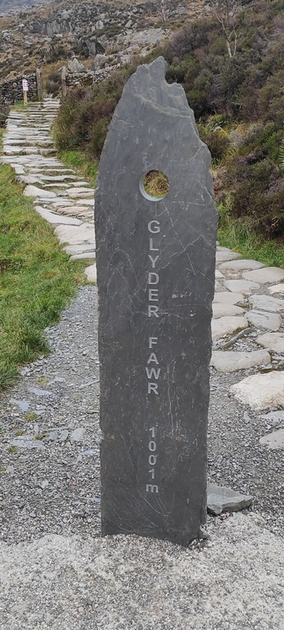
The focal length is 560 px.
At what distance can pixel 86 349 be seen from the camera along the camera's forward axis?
398 centimetres

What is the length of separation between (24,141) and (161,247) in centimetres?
1215

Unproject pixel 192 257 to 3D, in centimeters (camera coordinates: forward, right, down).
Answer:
(186, 17, -19)

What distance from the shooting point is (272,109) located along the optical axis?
26.0 feet

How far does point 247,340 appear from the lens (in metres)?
3.94

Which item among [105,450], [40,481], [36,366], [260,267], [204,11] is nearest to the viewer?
[105,450]

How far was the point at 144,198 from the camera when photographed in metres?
1.83

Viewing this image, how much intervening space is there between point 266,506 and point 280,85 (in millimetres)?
7744

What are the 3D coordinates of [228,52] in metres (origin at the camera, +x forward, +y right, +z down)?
(11.63, 1.84, -5.57)

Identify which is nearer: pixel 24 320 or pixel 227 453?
pixel 227 453

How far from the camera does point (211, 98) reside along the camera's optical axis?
1033 centimetres

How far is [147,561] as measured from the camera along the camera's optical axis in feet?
6.83

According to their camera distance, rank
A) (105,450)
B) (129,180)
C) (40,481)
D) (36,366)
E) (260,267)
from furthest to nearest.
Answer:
(260,267), (36,366), (40,481), (105,450), (129,180)

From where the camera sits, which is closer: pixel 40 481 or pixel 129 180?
pixel 129 180

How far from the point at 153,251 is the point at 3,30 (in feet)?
173

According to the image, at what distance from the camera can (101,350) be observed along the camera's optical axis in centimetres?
204

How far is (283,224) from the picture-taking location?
566 cm

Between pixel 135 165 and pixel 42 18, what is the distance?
5715 centimetres

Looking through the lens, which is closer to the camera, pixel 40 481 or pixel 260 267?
pixel 40 481

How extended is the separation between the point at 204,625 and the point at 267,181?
5.34 m

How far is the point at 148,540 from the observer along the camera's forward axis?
7.22ft

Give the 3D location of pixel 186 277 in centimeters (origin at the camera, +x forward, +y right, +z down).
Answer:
(188, 15, -13)

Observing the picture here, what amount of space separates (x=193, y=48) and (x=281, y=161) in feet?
29.1
